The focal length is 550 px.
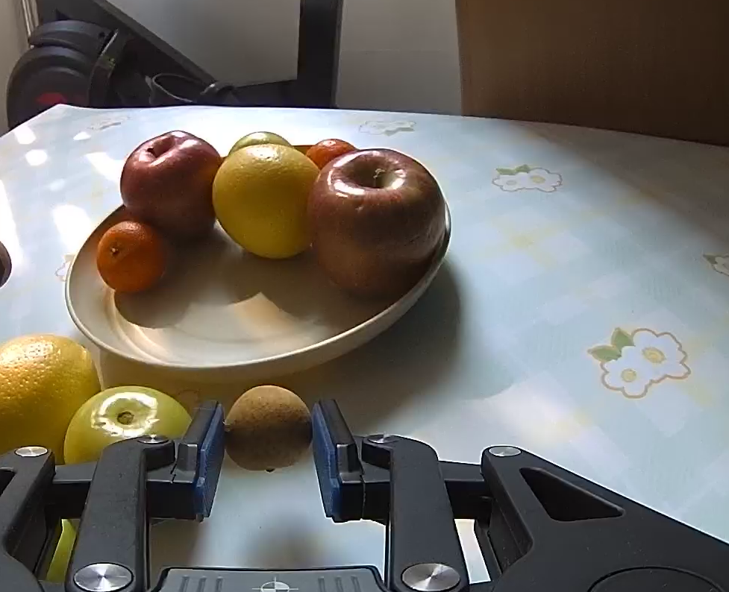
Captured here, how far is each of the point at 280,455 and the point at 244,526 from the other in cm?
5.8

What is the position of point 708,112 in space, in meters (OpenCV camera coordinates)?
(0.308, -0.154, 0.401)

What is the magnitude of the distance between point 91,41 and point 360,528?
1.054 metres

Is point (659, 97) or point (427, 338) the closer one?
point (427, 338)

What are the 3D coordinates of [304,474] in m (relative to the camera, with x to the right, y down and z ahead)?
(-0.021, 0.065, 0.195)

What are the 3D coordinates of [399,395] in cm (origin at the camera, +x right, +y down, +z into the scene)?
(1.4, 4.0, 22.1)

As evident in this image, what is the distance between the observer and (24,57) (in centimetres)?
96.5

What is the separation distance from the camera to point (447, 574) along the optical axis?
62 millimetres

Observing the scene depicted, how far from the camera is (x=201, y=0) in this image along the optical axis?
1093 mm

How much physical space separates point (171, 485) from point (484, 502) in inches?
2.14

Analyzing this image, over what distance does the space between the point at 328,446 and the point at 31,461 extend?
58 millimetres

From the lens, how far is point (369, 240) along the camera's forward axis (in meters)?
0.226

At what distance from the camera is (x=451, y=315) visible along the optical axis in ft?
0.838

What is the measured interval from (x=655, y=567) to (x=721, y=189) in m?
0.359

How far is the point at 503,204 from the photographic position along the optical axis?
328 mm

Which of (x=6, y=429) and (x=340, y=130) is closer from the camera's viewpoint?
(x=6, y=429)

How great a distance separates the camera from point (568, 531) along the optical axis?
0.215 feet

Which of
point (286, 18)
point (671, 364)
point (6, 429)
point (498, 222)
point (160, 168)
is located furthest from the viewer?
point (286, 18)

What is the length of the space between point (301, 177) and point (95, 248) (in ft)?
0.428

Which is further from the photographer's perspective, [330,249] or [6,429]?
[330,249]

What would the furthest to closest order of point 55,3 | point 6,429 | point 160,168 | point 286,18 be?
point 286,18
point 55,3
point 160,168
point 6,429

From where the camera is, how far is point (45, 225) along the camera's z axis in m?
0.367

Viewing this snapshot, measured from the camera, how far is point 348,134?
17.09 inches
